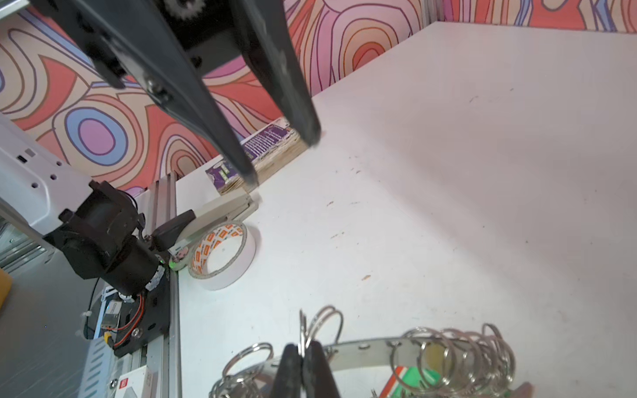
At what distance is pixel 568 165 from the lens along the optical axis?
1.067 ft

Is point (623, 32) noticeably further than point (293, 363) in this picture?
Yes

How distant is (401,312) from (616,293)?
6.12 inches

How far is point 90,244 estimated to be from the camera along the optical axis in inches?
12.59

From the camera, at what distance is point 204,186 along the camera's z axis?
0.569 metres

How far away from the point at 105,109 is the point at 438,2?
0.779 metres

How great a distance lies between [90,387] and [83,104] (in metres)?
0.471

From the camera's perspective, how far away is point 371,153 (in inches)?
17.90

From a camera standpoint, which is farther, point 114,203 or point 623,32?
point 623,32

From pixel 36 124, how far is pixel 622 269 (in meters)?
0.839

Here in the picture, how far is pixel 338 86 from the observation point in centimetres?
66.4

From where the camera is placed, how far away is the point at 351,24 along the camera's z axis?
0.676 m

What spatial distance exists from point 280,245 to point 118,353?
0.736 ft

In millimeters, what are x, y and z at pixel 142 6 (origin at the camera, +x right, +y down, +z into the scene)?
(-60, -61, 95)

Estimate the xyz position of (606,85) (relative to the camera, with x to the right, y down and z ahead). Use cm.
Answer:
(35.9, -13.3, 38.8)

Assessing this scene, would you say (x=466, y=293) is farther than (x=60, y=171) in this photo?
No

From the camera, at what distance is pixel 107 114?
561 mm

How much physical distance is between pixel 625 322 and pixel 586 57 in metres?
0.383

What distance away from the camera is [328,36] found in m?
0.667

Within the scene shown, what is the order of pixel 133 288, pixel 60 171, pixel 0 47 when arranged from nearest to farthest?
pixel 60 171
pixel 133 288
pixel 0 47

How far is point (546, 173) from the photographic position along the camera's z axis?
328 millimetres

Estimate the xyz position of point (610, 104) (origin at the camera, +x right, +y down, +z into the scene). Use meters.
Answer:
(0.341, -0.104, 0.366)

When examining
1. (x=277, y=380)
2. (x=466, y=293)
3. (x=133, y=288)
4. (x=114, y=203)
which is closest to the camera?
(x=277, y=380)
